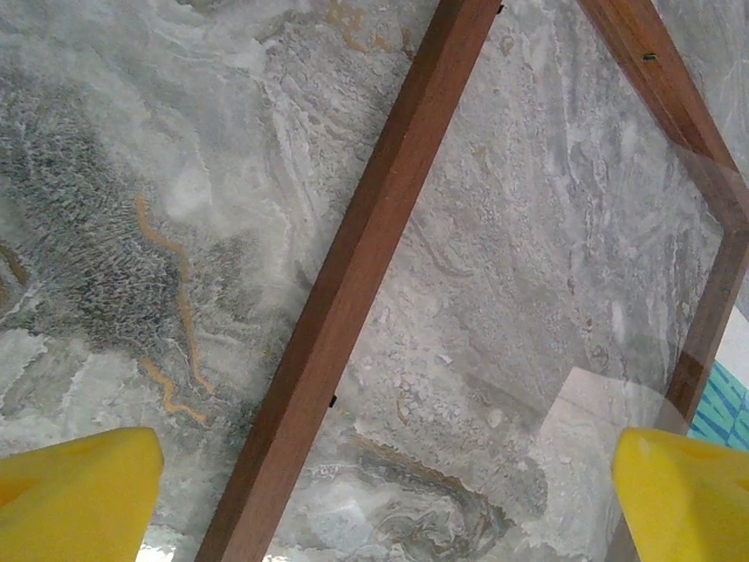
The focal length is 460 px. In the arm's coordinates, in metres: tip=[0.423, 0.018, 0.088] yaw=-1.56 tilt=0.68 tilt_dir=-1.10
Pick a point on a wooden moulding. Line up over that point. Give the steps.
Wooden moulding: at (276, 447)
Where the gripper would land: (258, 359)
Offset right in the picture ≈ 0.000 m
Offset up in the picture ≈ -0.025 m
Picture right, in the arm's axes = (cos(yaw), sin(yaw)) = (cos(-1.56), sin(-1.56)) = (0.011, -1.000)
Picture up, in the arm's axes = (-sin(yaw), cos(yaw)) = (1.000, 0.011)
Move = offset right · picture right + offset up · picture up = 0.000 · (0.011, -1.000) + (-0.025) · (1.000, 0.011) = (-0.025, 0.000) m
Target = tip + move = (0.423, 0.018) + (-0.025, 0.000) = (0.398, 0.018) m
Distance to move = √((-0.025)² + 0.000²) = 0.025 m
Already lined up (within 0.02 m)? 0.025 ≥ 0.02, so no
